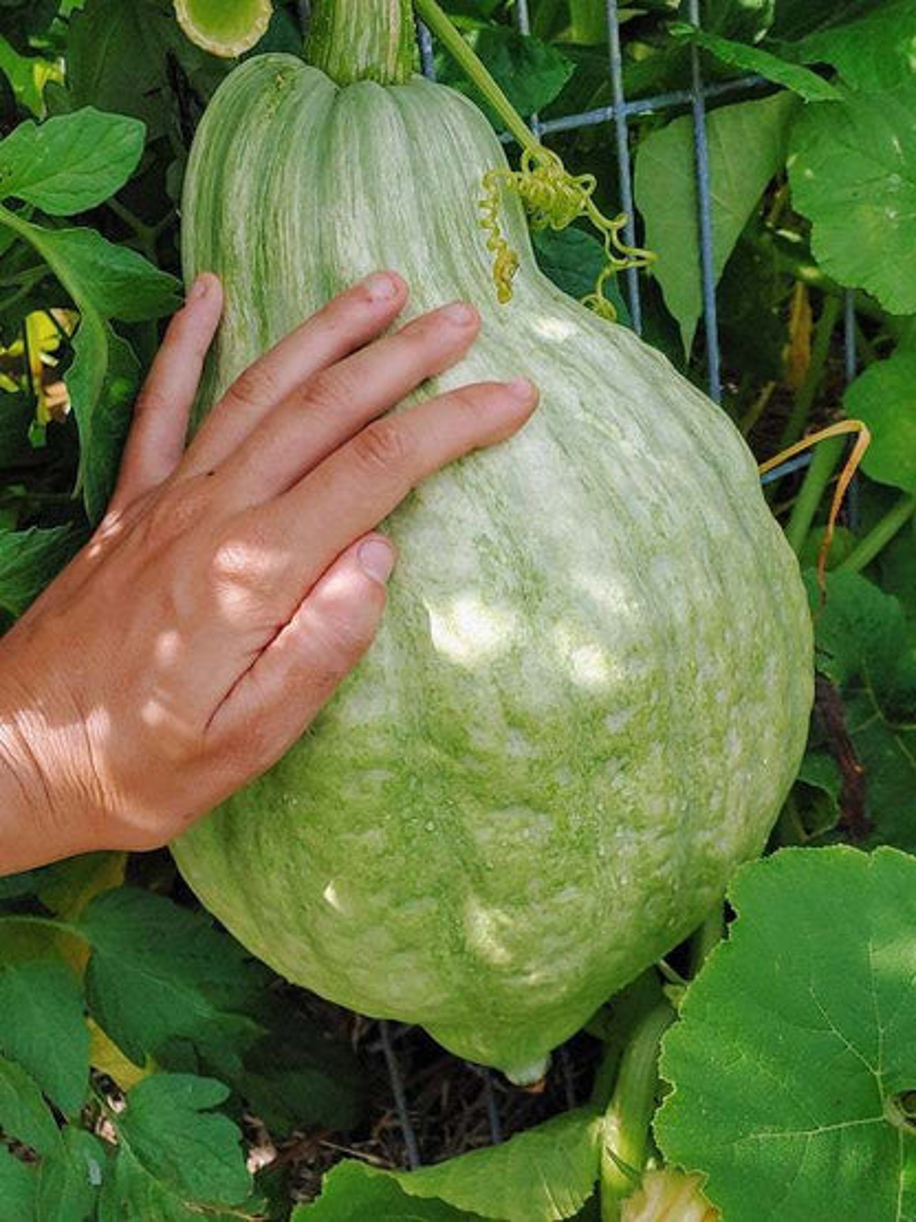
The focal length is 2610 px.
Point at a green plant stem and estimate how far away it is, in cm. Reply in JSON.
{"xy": [633, 1113], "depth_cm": 84.9}
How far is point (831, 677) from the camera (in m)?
0.917
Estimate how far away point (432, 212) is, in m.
0.761
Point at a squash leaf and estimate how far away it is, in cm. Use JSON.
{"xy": [481, 1179], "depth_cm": 83.3}
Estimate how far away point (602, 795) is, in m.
0.749
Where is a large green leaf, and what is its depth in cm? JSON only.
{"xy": [729, 190], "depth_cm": 90.4}
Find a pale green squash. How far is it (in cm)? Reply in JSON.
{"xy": [500, 611], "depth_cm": 73.0}
